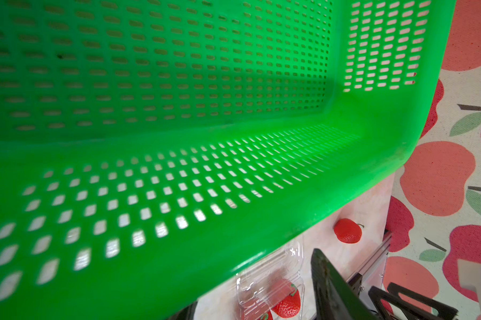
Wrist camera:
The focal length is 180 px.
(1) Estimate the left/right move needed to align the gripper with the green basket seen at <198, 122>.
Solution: Left: 1.7 in.
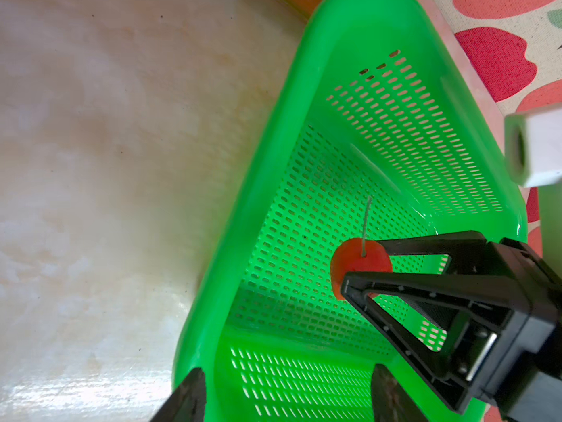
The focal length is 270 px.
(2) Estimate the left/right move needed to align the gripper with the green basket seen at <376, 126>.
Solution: Right: 3.2 in.
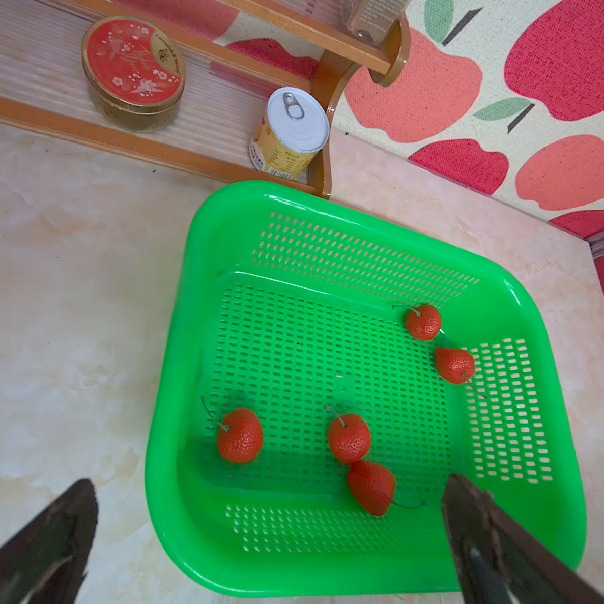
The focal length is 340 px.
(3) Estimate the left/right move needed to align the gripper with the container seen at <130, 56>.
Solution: Left: 5.3 in.
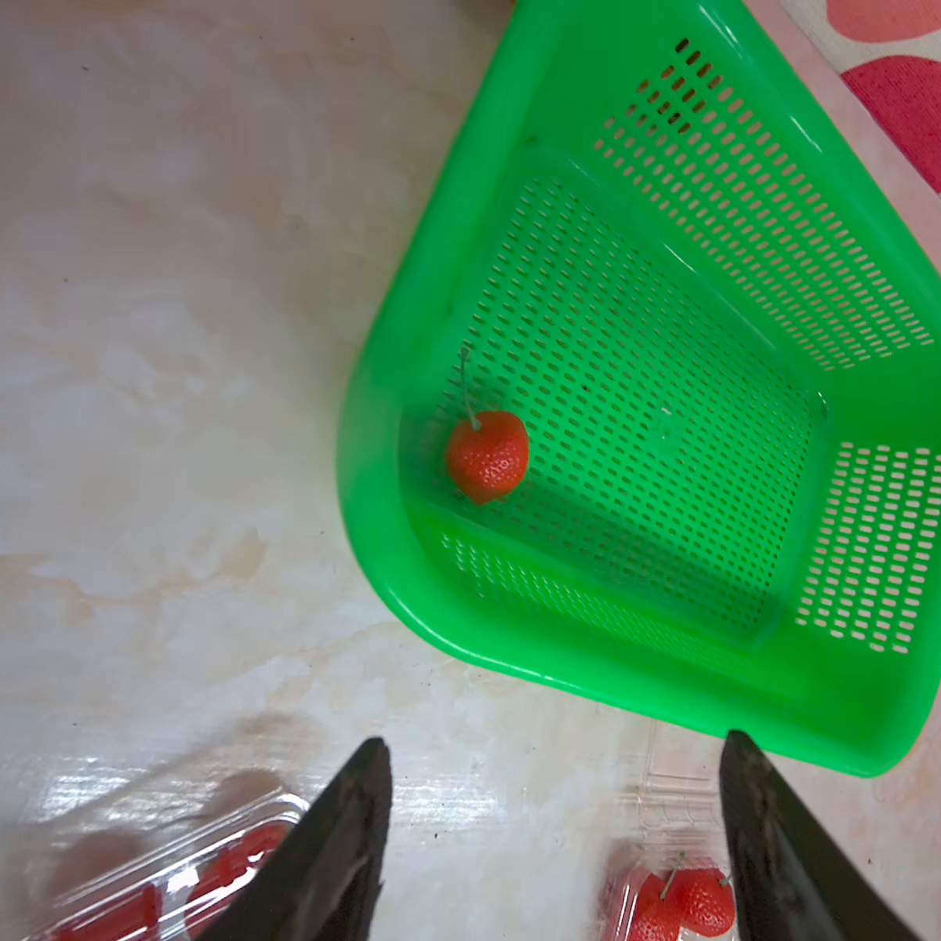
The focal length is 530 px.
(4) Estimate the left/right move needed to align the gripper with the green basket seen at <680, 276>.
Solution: Right: 3.2 in.
